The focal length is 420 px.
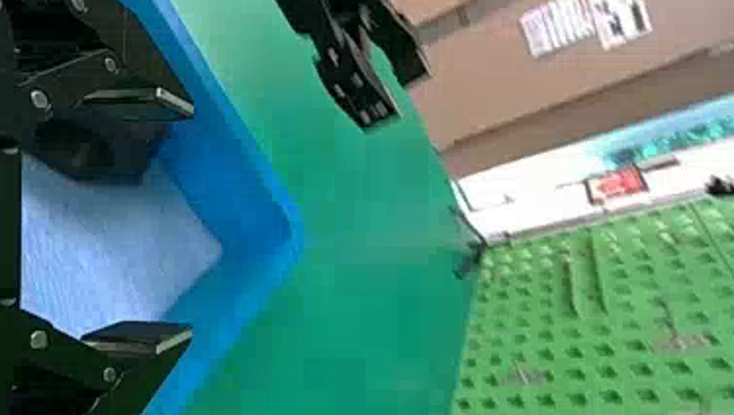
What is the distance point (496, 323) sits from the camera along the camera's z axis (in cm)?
90.1

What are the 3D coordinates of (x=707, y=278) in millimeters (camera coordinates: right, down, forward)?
(617, 130, 740)

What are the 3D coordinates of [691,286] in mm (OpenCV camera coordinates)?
(588, 144, 740)

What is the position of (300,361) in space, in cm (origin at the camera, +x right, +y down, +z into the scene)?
(-7.7, 17.9, 48.7)

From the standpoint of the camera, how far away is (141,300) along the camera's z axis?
0.34 metres

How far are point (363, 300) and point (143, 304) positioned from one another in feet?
1.12

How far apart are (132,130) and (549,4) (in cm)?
230.4

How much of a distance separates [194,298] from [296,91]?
1.231 feet

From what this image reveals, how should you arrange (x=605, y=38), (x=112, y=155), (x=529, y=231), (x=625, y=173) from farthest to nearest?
1. (x=605, y=38)
2. (x=625, y=173)
3. (x=529, y=231)
4. (x=112, y=155)

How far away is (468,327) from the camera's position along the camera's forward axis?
0.93 meters

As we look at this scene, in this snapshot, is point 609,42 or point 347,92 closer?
point 347,92

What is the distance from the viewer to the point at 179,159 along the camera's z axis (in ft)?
1.25

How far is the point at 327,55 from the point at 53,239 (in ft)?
0.77

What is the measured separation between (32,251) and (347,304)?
0.38 meters

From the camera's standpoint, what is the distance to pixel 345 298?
59.1 centimetres

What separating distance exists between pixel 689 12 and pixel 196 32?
2.34 metres

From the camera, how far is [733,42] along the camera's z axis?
75.81 inches

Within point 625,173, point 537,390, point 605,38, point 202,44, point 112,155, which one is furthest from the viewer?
point 605,38

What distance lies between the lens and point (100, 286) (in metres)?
0.32

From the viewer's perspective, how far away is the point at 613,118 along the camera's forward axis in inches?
86.13

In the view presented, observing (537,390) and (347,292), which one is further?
(537,390)

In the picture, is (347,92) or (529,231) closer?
(347,92)

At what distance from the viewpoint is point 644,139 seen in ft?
10.39
